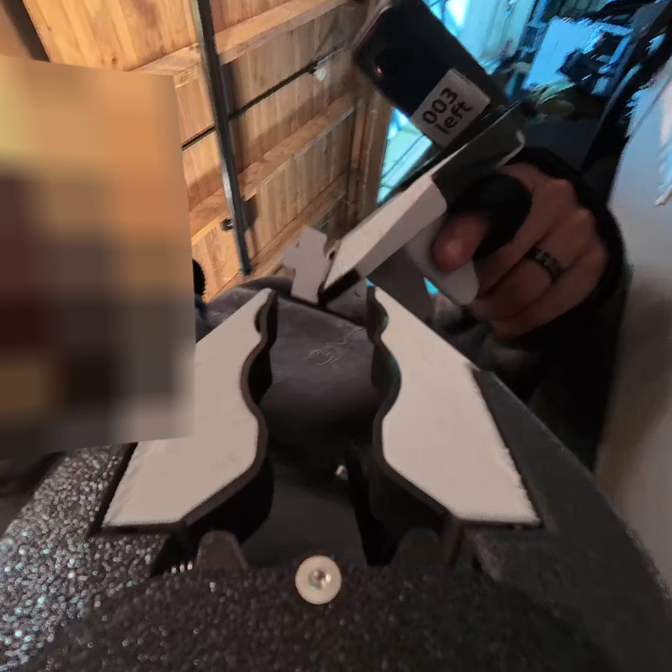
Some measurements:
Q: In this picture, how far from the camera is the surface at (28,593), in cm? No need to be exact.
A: 5 centimeters.
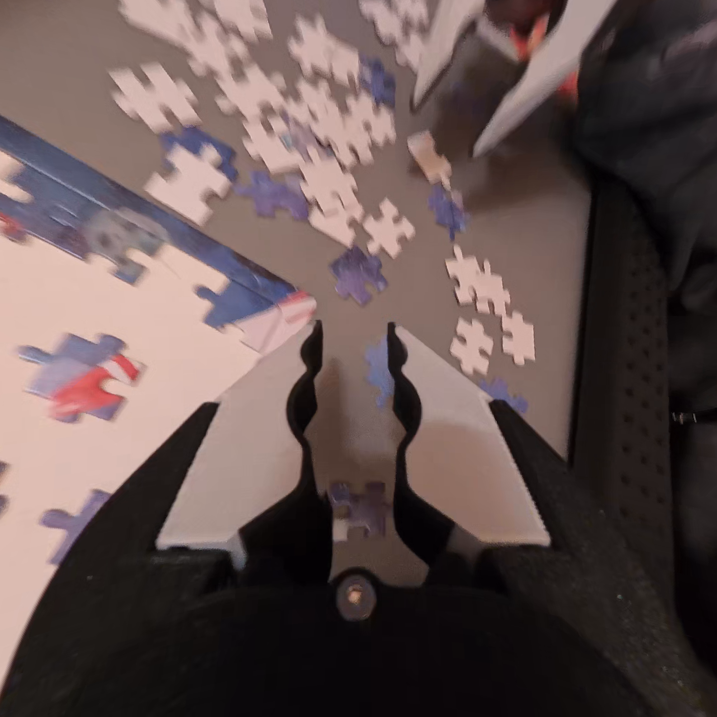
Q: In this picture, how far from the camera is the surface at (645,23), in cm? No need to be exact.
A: 26 centimeters.
